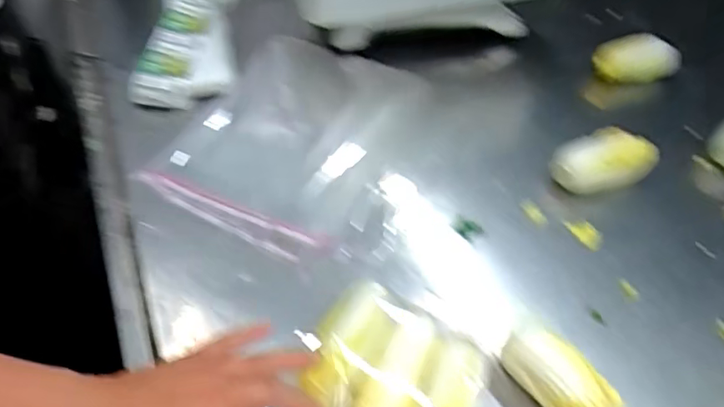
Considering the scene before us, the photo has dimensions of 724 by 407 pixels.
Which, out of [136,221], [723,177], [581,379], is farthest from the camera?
[723,177]

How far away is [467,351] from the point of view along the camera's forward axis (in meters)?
0.462

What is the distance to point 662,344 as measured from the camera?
52.0 centimetres

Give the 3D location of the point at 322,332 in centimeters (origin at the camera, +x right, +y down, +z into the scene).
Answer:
(-3.2, 10.4, 43.8)

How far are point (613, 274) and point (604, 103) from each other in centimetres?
32.8

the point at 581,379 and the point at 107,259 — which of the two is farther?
the point at 107,259

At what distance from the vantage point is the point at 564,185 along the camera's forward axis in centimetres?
61.5

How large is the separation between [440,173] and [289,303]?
297mm

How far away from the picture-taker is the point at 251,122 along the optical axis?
2.223 feet

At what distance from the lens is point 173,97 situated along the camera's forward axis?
0.652 m

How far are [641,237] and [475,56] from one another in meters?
0.369

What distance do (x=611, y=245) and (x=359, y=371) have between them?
0.320 metres

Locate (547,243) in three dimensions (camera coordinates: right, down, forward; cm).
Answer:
(20.0, 4.4, 58.4)

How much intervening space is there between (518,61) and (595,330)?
44.2 cm

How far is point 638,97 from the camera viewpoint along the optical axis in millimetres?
785

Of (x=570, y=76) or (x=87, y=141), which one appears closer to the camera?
(x=87, y=141)

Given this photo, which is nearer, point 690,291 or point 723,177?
point 690,291

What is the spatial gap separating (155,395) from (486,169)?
540 mm

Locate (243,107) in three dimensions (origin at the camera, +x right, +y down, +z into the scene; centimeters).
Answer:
(-14.7, -12.0, 67.8)

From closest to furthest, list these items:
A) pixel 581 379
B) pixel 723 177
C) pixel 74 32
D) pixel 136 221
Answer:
pixel 581 379, pixel 136 221, pixel 723 177, pixel 74 32

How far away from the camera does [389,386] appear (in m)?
0.428

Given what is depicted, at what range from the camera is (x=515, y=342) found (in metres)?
0.453

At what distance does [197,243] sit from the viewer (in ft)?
1.792
